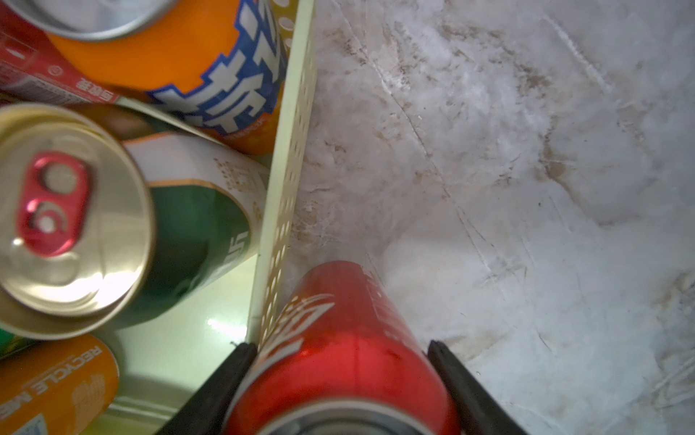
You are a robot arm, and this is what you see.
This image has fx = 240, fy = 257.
**Question:** What side-to-side motion aligns the claw with the orange can at [59, 381]?
**Answer:** left by 0.166 m

**Question:** how far do I still have to push forward to be even with the orange can at [59, 381]
**Answer:** ~0.023 m

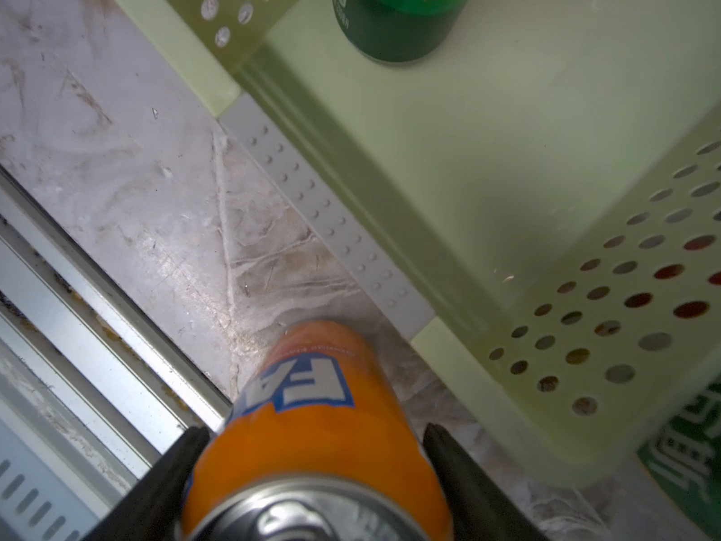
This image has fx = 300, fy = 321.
**Question:** What side-to-side motion aligns the claw with the dark green-and-white can at [396, 30]?
**Answer:** right by 0.034 m

**Question:** how far do I still have to push forward to be even with the dark green-and-white can at [396, 30]
**Answer:** ~0.104 m

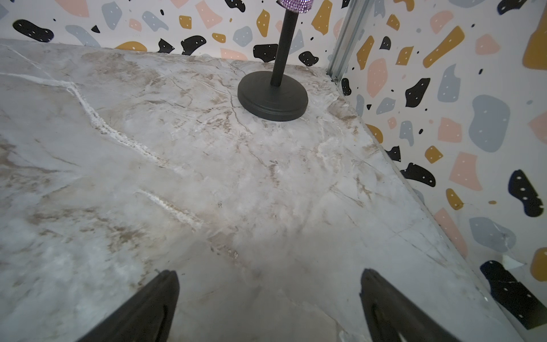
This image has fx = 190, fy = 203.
**Question:** What side-to-side motion aligns the claw with the round black stand at [276, 100]?
**Answer:** right by 0.007 m

**Question:** how far do I still have to push forward to be even with the round black stand at [276, 100]
**Answer:** ~0.231 m

